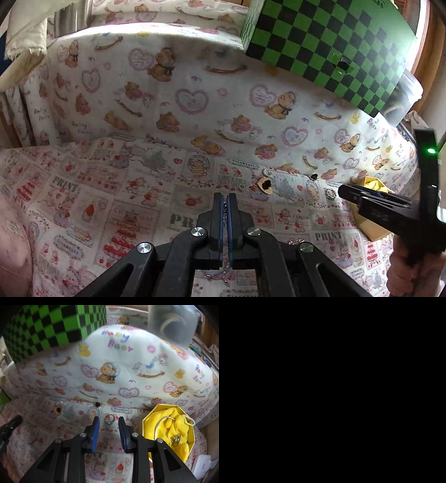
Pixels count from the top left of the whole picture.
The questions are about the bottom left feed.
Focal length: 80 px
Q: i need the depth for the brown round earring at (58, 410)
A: 17.2 cm
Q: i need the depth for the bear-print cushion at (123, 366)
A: 10.0 cm
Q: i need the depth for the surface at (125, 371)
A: 10.6 cm
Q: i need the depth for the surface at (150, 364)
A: 8.9 cm
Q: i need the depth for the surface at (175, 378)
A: 9.2 cm
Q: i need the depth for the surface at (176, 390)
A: 11.3 cm
